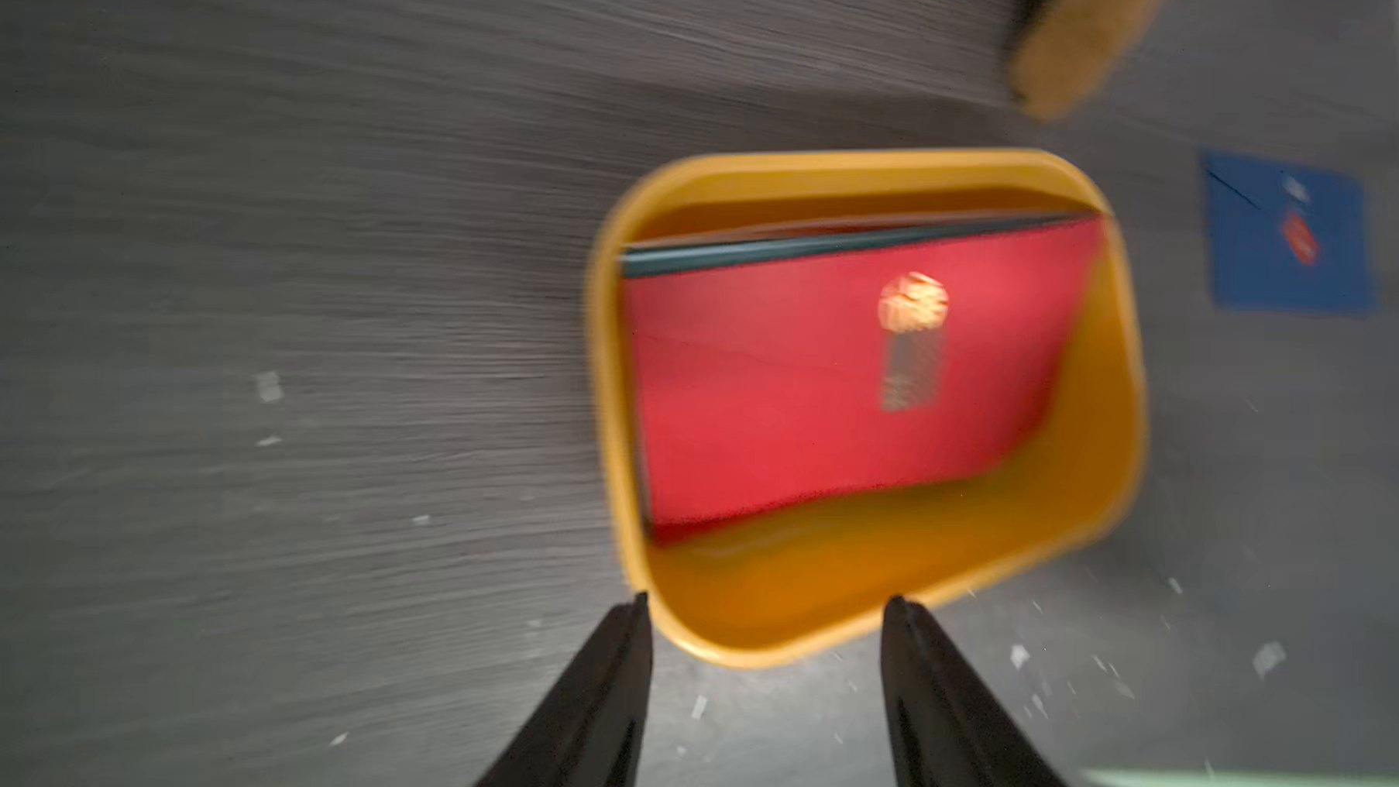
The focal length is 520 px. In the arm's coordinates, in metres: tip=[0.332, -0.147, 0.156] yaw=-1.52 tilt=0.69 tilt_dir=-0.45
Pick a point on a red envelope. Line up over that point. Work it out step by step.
Red envelope: pixel (804, 393)
Going straight down, the gripper lands at: (635, 508)
Gap right in the image ≈ 0.056 m
Gap up in the image ≈ 0.045 m
Image right, in the arm's axes = (cos(yaw), sin(yaw)) = (cos(-1.52), sin(-1.52)) = (0.051, -0.999)
Image up, in the arm's axes = (-sin(yaw), cos(yaw)) = (0.999, 0.051)
Move = gap right × image right + gap up × image up = 0.056 × (0.051, -0.999) + 0.045 × (0.999, 0.051) = (0.048, -0.054) m
Goal = tip + move = (0.332, -0.147) + (0.048, -0.054) = (0.380, -0.201) m
Length of the move = √(0.048² + (-0.054)²) = 0.072 m
Lined up before the move (within 0.02 m)? 0.072 ≥ 0.02, so no
